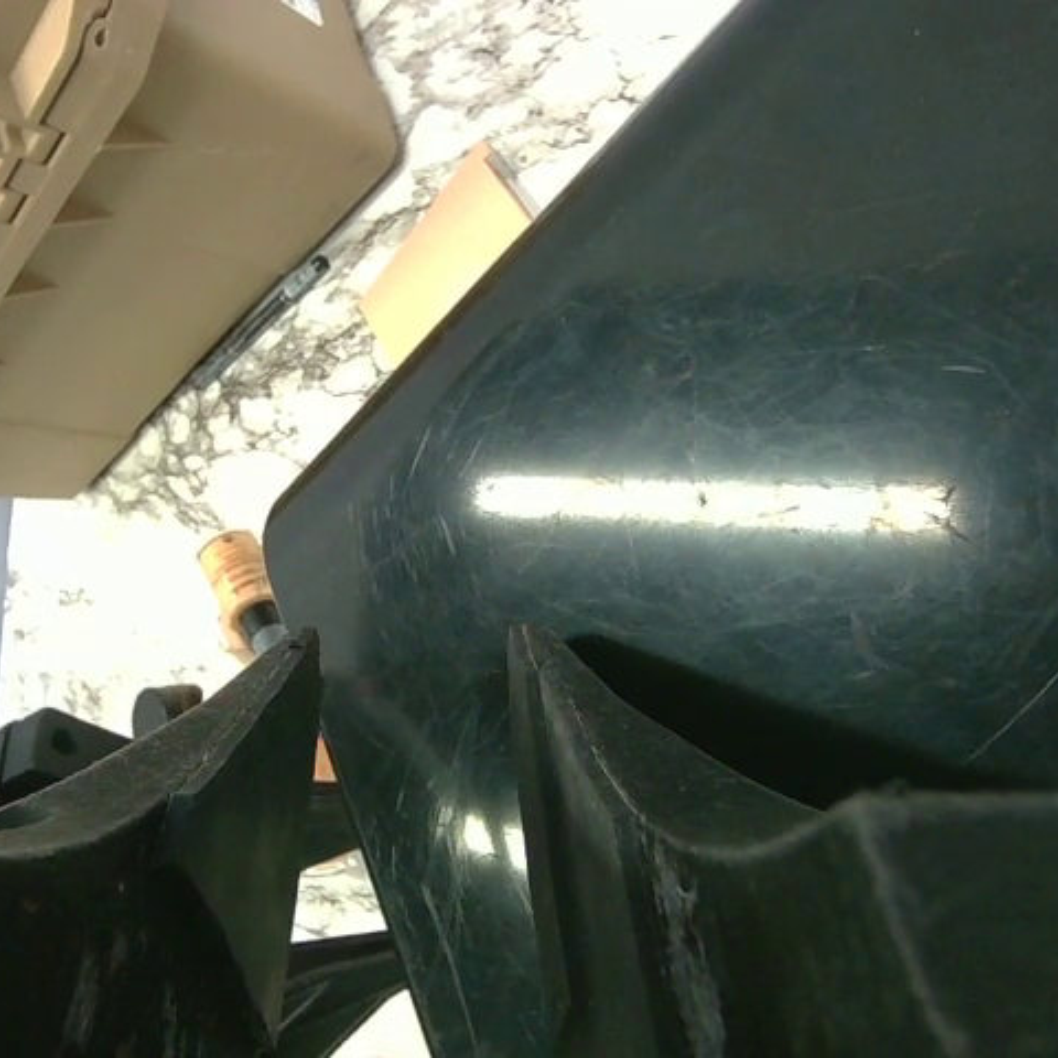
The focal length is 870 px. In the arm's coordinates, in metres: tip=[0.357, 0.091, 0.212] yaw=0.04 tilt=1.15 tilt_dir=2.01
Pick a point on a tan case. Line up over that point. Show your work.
Tan case: at (82, 181)
Going straight down, the gripper lands at: (485, 647)
Error right in the image ≈ -0.266 m
Error up in the image ≈ 0.215 m
Image right, in the arm's axes = (cos(yaw), sin(yaw)) = (cos(0.04), sin(0.04)) = (0.999, 0.040)
Image up, in the arm's axes = (-sin(yaw), cos(yaw)) = (-0.040, 0.999)
Move = error right × image right + error up × image up = -0.266 × (0.999, 0.040) + 0.215 × (-0.040, 0.999) = (-0.274, 0.204) m
Target = tip + move = (0.357, 0.091) + (-0.274, 0.204) = (0.083, 0.295) m
Distance to move = √((-0.274)² + 0.204²) = 0.342 m
Lined up to begin with (within 0.02 m)? 0.342 ≥ 0.02, so no
